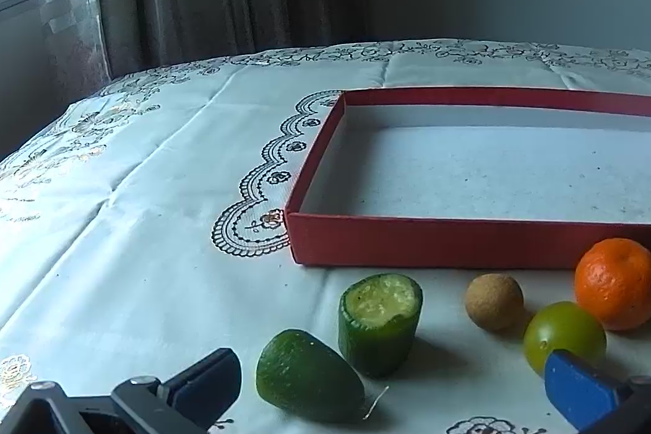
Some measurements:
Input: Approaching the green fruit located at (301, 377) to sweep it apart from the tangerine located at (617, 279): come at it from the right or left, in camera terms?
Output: right
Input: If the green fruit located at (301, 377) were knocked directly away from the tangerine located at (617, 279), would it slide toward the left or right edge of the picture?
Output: left
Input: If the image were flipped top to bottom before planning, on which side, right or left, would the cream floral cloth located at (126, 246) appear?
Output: left
